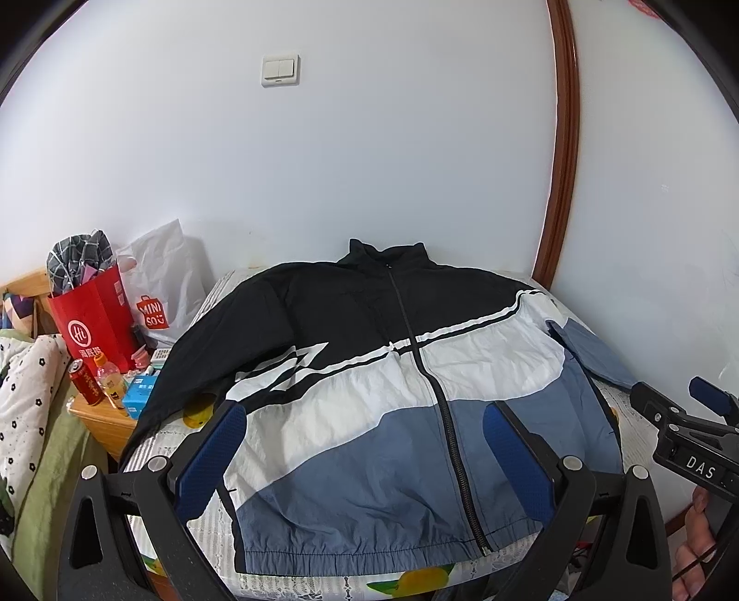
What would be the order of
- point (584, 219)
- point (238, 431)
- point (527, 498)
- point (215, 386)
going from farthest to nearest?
point (584, 219)
point (215, 386)
point (238, 431)
point (527, 498)

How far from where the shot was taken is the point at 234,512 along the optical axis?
195 mm

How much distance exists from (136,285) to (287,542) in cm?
65.7

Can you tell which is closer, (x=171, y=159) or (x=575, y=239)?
(x=171, y=159)

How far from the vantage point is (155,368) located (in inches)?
22.60

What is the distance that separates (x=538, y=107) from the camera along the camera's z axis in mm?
537

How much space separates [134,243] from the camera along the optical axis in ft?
1.551

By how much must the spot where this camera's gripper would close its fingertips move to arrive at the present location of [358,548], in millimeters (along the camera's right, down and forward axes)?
(-7, 165, 61)

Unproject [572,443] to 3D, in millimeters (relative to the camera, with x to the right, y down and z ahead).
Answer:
(273, 163, 279)

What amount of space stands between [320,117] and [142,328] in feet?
2.295

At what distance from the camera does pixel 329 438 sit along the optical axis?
1.002 ft

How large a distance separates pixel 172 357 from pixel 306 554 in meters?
0.371

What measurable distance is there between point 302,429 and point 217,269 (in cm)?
56.8

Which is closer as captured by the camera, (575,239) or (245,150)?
(245,150)

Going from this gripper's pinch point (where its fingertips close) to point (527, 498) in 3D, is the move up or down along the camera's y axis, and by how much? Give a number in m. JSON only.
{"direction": "down", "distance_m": 0.019}

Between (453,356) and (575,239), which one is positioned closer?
(453,356)

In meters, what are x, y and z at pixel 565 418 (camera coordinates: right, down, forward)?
(0.283, 0.139, 0.314)

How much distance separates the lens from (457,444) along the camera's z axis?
0.290 metres

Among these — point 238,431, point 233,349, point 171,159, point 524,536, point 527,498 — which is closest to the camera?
point 527,498

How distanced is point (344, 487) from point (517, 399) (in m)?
0.270

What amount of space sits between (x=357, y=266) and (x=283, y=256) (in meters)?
0.198

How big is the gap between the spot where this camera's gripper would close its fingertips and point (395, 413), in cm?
19.9

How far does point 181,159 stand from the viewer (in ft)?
1.694

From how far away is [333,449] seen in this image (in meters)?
0.292

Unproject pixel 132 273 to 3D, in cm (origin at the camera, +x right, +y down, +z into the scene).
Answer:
(-55.7, -11.1, 50.1)

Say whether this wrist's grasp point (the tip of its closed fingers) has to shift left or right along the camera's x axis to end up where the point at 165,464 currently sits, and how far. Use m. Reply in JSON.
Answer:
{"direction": "left", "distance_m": 0.057}

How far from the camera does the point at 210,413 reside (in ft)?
1.036
